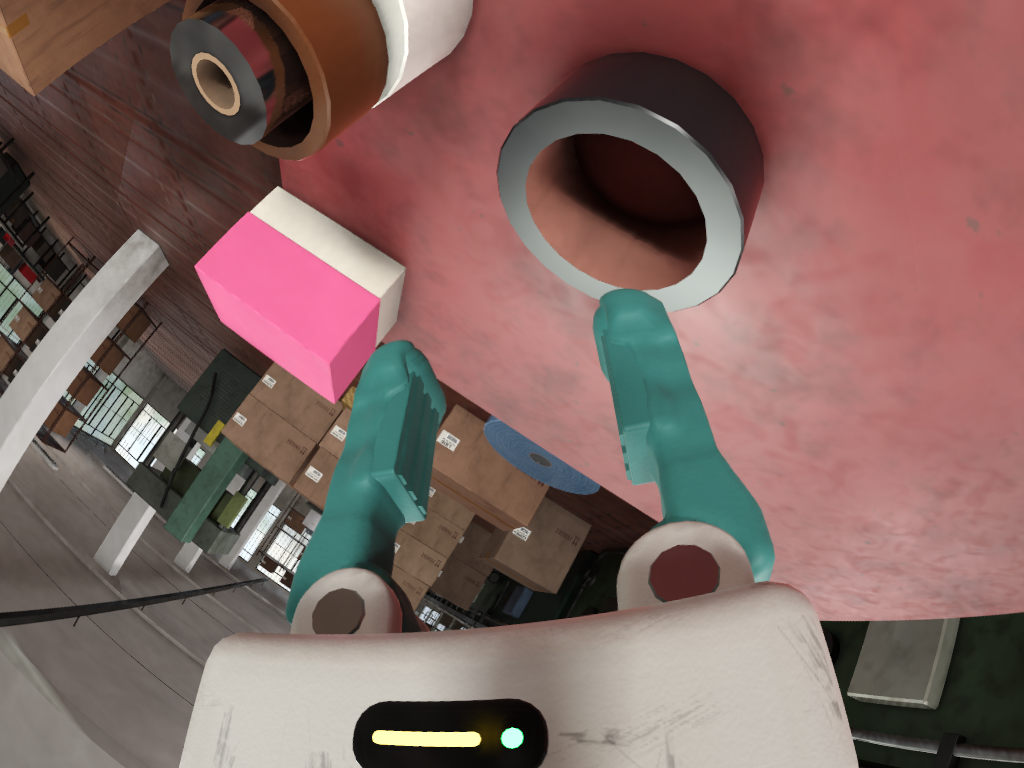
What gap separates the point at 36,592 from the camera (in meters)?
3.44

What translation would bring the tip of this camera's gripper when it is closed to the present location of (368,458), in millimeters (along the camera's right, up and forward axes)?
(-28, -21, -27)

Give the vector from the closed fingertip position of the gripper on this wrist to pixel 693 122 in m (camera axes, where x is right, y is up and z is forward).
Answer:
(0.059, 0.080, 0.027)

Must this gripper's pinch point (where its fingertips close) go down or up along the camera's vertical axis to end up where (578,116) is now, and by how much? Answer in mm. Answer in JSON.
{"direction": "up", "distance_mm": 85}

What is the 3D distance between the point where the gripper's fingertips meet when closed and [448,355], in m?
0.37

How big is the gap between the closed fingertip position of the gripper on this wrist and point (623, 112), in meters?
0.09

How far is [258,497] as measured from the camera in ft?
19.05

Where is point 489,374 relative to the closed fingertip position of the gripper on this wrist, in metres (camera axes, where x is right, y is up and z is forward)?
(-0.021, 0.002, 0.352)

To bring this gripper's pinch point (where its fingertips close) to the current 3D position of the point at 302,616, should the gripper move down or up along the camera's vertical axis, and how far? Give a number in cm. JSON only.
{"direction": "down", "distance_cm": 4.3}

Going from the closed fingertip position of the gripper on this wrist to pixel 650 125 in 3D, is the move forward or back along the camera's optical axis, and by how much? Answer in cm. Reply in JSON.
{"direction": "forward", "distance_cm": 2.7}

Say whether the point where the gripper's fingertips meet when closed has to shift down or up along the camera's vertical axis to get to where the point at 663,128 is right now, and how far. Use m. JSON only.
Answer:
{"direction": "up", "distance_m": 0.075}

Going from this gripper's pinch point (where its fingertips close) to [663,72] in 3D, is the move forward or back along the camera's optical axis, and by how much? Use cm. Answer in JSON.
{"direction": "forward", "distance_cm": 3.7}

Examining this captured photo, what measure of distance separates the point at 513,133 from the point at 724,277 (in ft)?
0.32

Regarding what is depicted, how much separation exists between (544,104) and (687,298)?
0.10 m

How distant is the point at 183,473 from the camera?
5.04 m

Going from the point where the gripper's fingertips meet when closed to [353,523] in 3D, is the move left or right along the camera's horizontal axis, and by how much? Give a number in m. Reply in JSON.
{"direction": "left", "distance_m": 0.028}

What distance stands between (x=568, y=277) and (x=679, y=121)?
9.9cm

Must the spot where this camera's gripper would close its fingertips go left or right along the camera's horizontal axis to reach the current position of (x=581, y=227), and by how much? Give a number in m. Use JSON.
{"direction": "right", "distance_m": 0.032}

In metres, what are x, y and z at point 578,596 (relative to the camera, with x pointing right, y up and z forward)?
(0.493, -1.575, 3.631)

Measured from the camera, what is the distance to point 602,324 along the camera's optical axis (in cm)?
10.8
